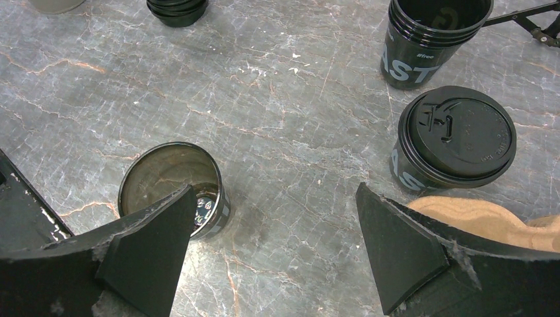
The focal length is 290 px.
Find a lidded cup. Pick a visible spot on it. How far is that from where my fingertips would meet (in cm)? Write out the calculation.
Where the fingertips would meet: pixel (275, 191), depth ≈ 15.0 cm
Lidded cup: pixel (459, 135), depth ≈ 22.4 cm
Ahead = object depth - fingertip depth = 22.4 - 15.0 = 7.4 cm
Right of the fingertips ≈ 14.4 cm
Down from the fingertips ≈ -3.6 cm
Total distance = sqrt(ahead^2 + right^2 + down^2) = sqrt(7.4^2 + 14.4^2 + (-3.6)^2) = 16.6 cm
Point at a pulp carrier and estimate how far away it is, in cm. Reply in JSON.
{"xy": [476, 214], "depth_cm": 22.8}
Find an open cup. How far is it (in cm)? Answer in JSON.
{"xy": [165, 175], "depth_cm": 26.9}
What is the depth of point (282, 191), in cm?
32.5
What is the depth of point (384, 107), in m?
0.35
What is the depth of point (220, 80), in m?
0.39
